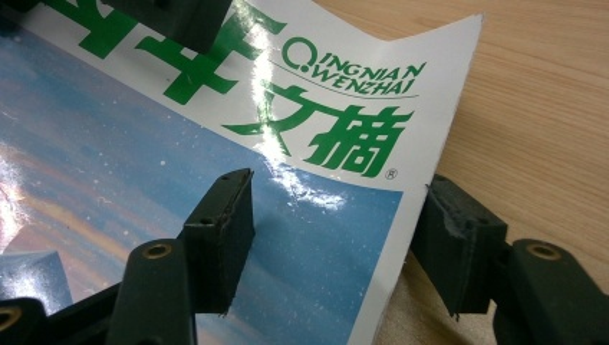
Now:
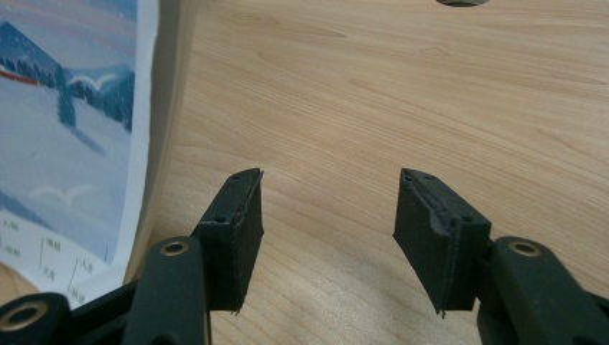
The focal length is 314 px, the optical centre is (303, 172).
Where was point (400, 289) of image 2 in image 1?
hidden
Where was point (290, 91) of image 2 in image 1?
hidden
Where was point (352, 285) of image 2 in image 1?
hidden
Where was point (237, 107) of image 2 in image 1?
hidden
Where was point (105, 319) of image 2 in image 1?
on the gripper
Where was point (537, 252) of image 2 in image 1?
on the gripper
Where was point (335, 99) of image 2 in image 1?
hidden
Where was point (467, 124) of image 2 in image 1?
[575, 68]
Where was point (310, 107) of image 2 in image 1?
hidden
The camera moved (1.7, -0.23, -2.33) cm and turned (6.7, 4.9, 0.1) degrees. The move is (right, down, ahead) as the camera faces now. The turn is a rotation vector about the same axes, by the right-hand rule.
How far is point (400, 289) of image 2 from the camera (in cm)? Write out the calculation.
In image 1: hidden, so can't triangulate
Estimated depth: about 12.8 cm
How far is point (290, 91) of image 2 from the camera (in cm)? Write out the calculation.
In image 1: hidden, so can't triangulate
Estimated depth: about 22.2 cm
